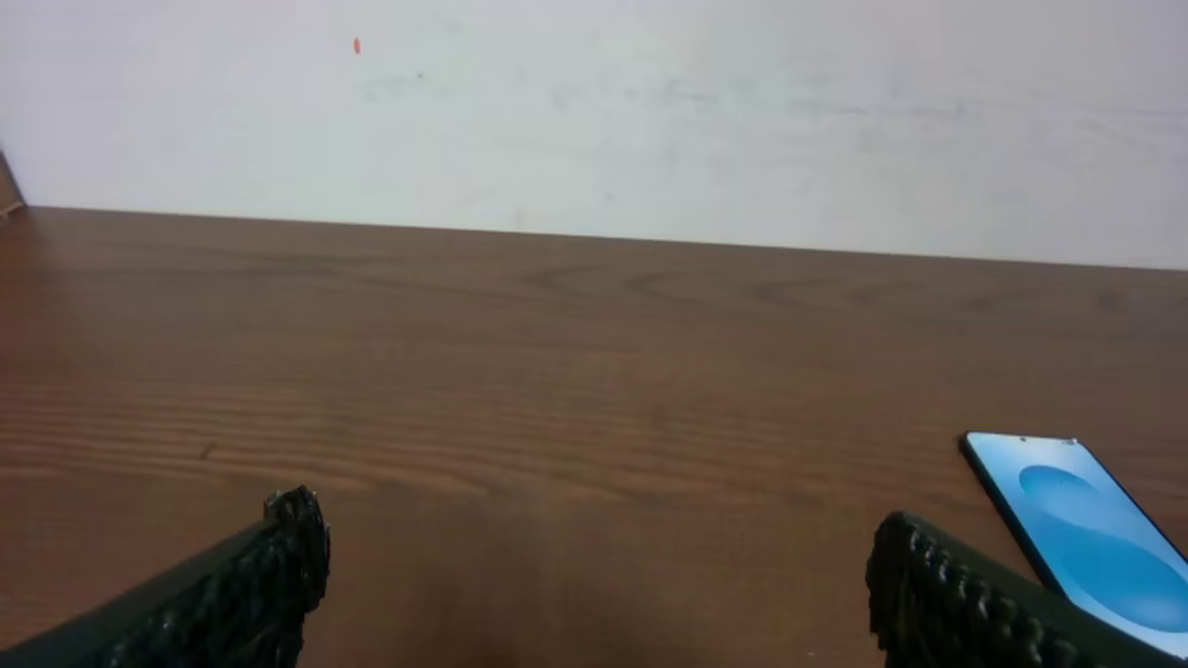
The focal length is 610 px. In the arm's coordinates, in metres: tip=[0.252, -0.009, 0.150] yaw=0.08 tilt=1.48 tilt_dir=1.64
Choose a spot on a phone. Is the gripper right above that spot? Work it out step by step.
Phone: pixel (1103, 555)
Where the gripper would land: below the image
Gap right in the image ≈ 0.266 m
Gap up in the image ≈ 0.134 m
Image right, in the arm's axes = (cos(yaw), sin(yaw)) = (cos(0.08), sin(0.08)) = (0.997, 0.080)
Image up, in the arm's axes = (-sin(yaw), cos(yaw)) = (-0.080, 0.997)
Move = gap right * image right + gap up * image up = 0.266 * (0.997, 0.080) + 0.134 * (-0.080, 0.997) = (0.254, 0.155) m
Target = tip + move = (0.252, -0.009) + (0.254, 0.155) = (0.506, 0.146) m
Length of the move = sqrt(0.254^2 + 0.155^2) = 0.298 m
Lined up (within 0.02 m)? 0.298 >= 0.02, so no
